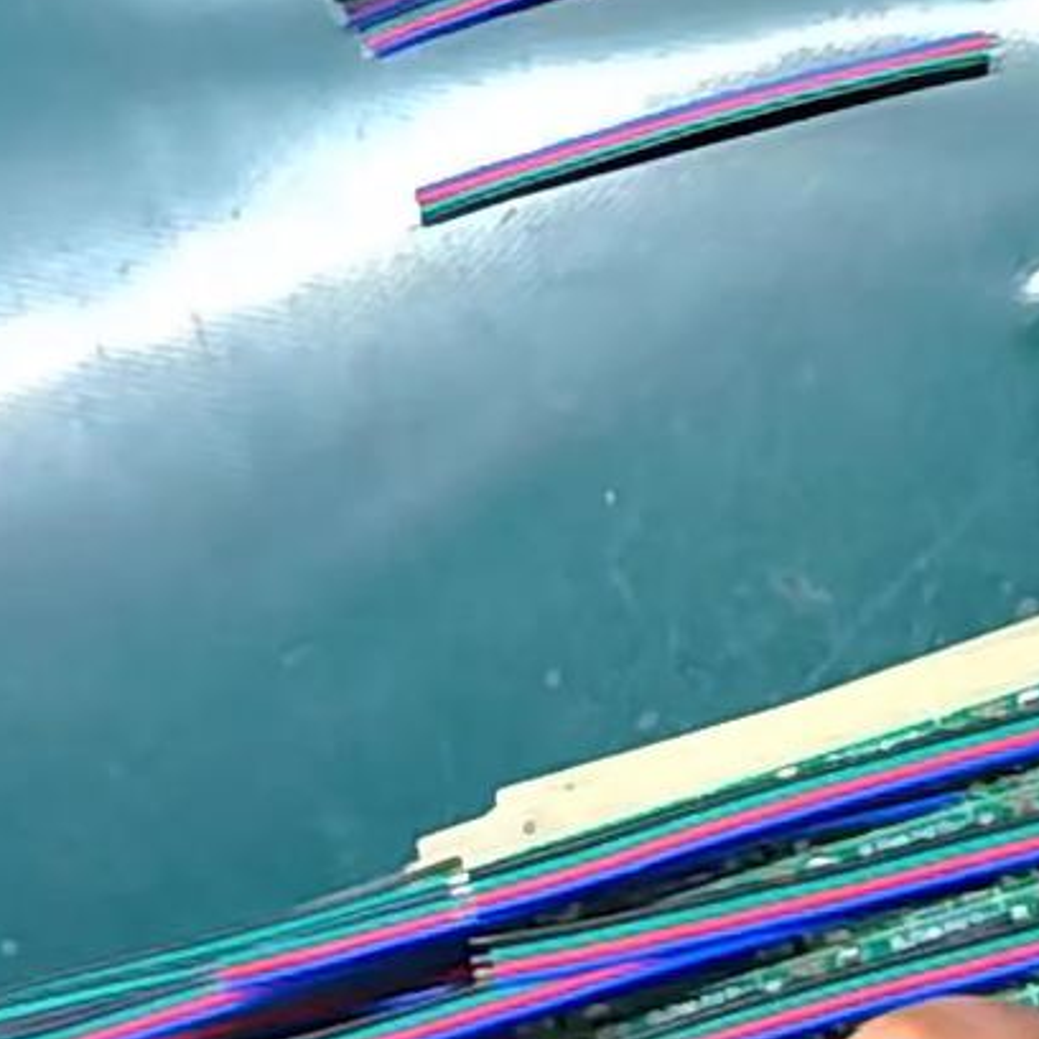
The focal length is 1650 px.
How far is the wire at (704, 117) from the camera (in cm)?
26.8
